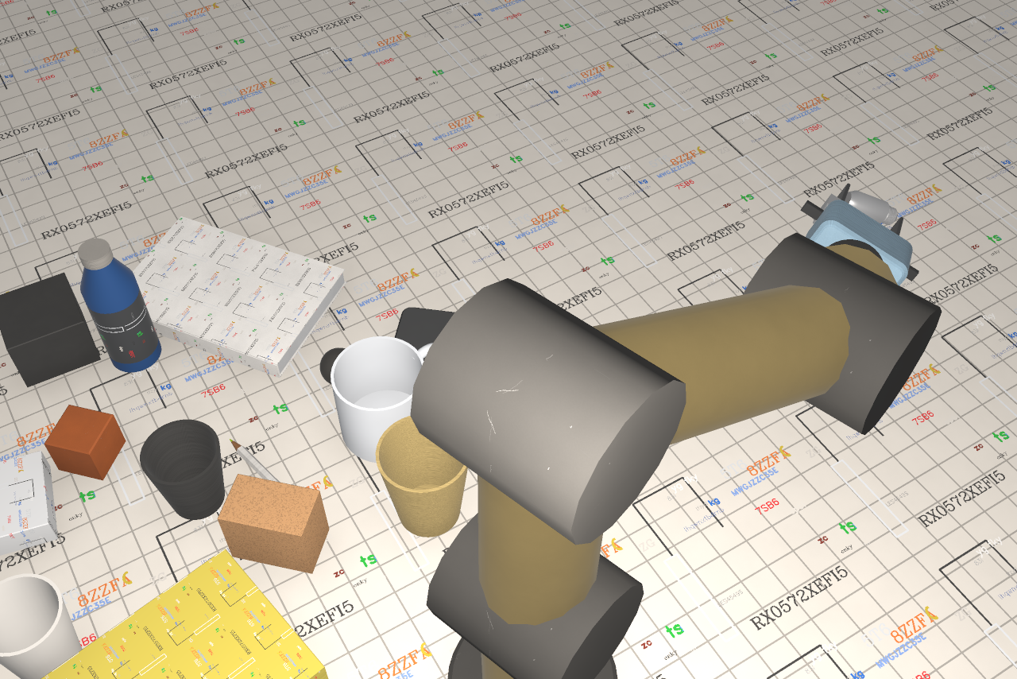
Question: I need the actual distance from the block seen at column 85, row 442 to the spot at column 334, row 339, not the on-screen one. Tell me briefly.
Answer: ~10.9 in

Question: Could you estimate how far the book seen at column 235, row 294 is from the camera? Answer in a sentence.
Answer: It's roughly 48.4 in from the lens.

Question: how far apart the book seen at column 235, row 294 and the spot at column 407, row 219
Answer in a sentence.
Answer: I get 8.9 in.

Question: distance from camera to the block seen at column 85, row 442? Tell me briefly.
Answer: Looks like 42.3 in.

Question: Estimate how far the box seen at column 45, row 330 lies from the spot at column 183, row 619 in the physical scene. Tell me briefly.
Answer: Approximately 14.6 in.

